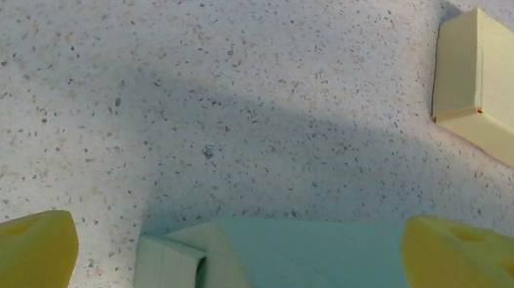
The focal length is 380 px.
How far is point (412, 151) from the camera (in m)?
0.32
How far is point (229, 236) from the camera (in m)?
0.12
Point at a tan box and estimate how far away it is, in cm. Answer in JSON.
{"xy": [490, 98], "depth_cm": 30.9}
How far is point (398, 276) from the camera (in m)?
0.13
